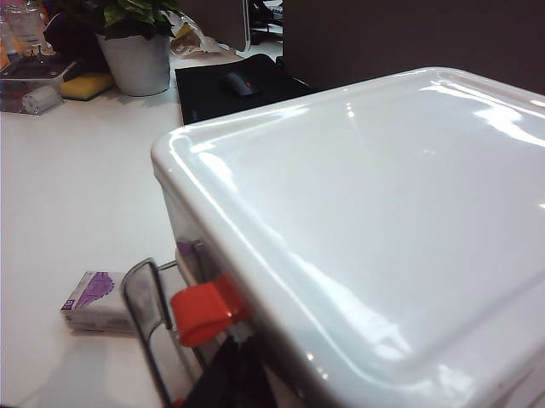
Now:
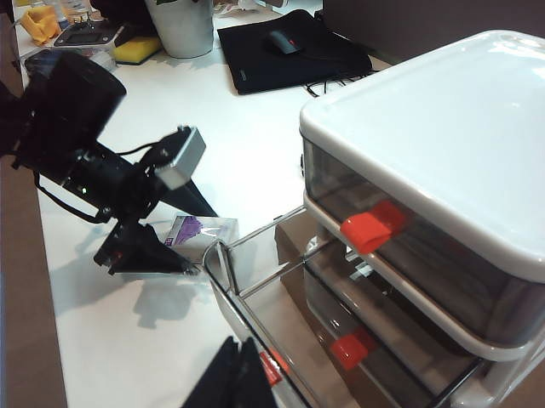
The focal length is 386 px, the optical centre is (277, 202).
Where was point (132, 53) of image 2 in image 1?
[80, 88]
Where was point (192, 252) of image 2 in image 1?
[96, 317]
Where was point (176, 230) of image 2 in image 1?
[81, 290]
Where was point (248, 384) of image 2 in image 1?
on the gripper
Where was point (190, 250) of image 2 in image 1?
[94, 315]
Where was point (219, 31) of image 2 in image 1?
[176, 70]
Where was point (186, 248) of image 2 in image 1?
[89, 313]
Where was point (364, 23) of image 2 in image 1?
[321, 69]
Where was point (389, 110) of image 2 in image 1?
[279, 156]
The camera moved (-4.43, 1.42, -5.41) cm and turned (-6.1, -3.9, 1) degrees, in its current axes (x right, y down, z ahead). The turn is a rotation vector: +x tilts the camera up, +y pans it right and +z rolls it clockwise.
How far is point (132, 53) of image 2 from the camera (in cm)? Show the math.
Same point in image 1: (80, 88)
Lens distortion: small
Corrected for the turn = (80, 88) rotated by (6.1, 3.9, -1) degrees = (103, 50)
Disparity in x = 103 - 132 = -29 px
Pixels from centre = 103 - 277 = -174 px
Depth = (focal length * move right - pixels from centre * move ahead) / disparity = (386 * (-4.43) - (-174) * (-5.41)) / (-29) = (-1709.98 - 941.34) / (-29) = -2651.32 / (-29) = 91.4 cm
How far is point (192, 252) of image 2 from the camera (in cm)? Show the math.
Same point in image 1: (96, 317)
Lens distortion: small
Corrected for the turn = (96, 317) rotated by (6.1, 3.9, -1) degrees = (133, 274)
Disparity in x = 133 - 192 = -59 px
Pixels from centre = 133 - 277 = -144 px
Depth = (focal length * move right - pixels from centre * move ahead) / disparity = (386 * (-4.43) - (-144) * (-5.41)) / (-59) = (-1709.98 - 779.04) / (-59) = -2489.02 / (-59) = 42.2 cm
